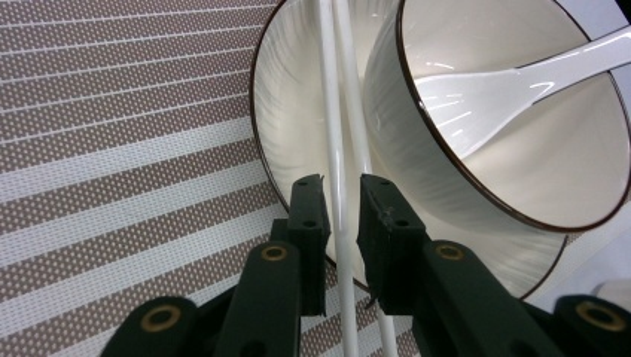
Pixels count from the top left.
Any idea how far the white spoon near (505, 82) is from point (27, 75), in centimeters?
20.4cm
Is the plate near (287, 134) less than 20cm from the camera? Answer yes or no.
Yes
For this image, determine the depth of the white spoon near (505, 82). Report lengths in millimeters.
146mm
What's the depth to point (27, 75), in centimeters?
13.0cm
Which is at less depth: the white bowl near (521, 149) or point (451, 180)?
Point (451, 180)
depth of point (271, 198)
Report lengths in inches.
5.9in
